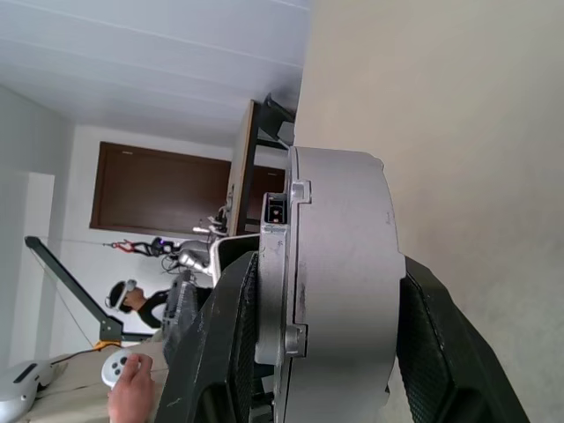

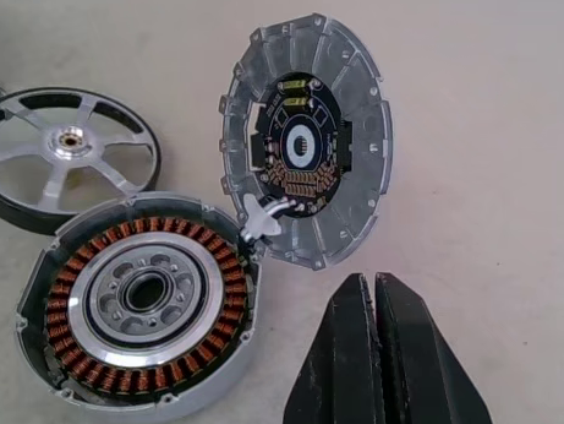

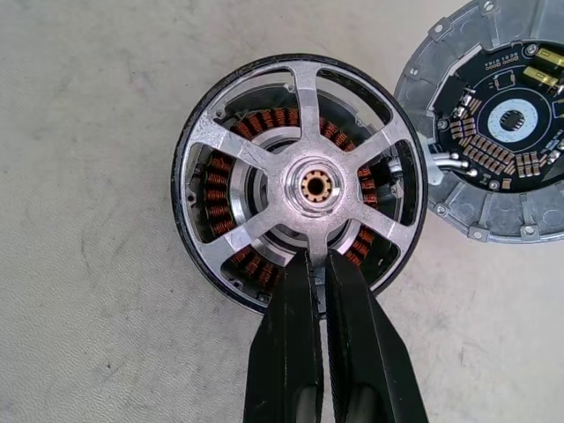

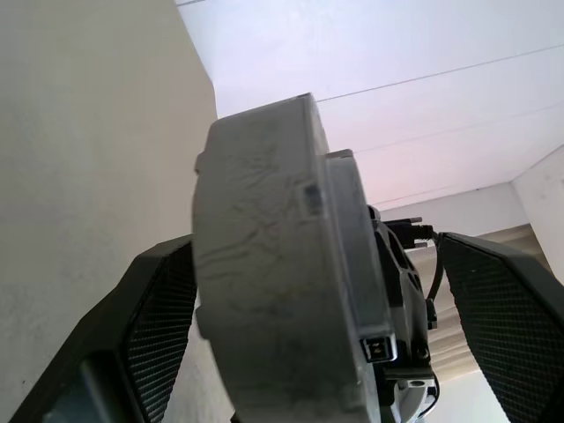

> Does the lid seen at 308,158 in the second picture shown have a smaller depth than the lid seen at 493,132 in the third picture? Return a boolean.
False
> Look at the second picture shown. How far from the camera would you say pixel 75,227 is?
20.9 cm
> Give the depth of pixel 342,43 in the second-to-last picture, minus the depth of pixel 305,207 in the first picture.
10.4 cm
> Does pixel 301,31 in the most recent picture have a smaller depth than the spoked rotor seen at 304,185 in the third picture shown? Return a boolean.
False
